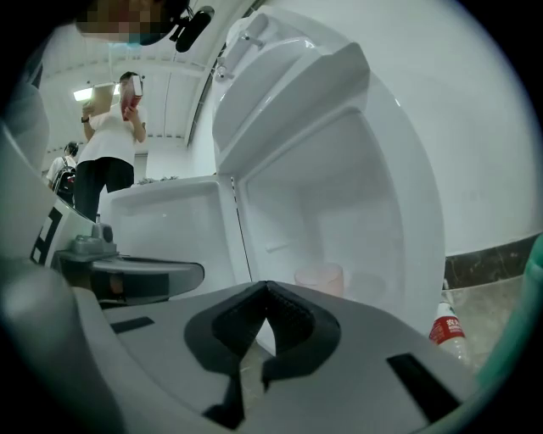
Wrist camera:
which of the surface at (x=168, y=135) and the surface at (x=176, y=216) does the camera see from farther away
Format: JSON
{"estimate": "surface at (x=168, y=135)"}
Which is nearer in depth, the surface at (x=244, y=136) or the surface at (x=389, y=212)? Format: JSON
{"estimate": "surface at (x=244, y=136)"}
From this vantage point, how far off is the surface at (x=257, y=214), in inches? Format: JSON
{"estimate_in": 10.2}
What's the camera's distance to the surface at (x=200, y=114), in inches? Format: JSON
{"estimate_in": 66.6}
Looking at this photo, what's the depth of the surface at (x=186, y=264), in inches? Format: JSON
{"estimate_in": 4.2}
